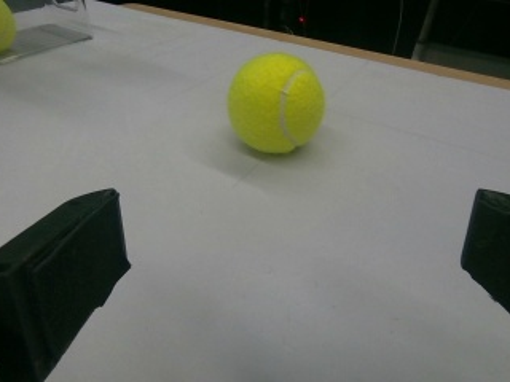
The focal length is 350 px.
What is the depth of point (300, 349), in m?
0.142
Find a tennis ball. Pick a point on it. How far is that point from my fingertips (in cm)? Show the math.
Where the fingertips would meet: pixel (291, 217), depth ≈ 11.2 cm
Tennis ball: pixel (274, 99), depth ≈ 20.7 cm
Forward = object depth - fingertip depth = 20.7 - 11.2 = 9.5 cm
Right of the fingertips ≈ -0.2 cm
Down from the fingertips ≈ -6.4 cm
Straight-line distance = √(forward² + right² + down²) = √(9.5² + (-0.2)² + (-6.4)²) = 11.5 cm
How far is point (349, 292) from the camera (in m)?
0.165
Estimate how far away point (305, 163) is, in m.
0.243
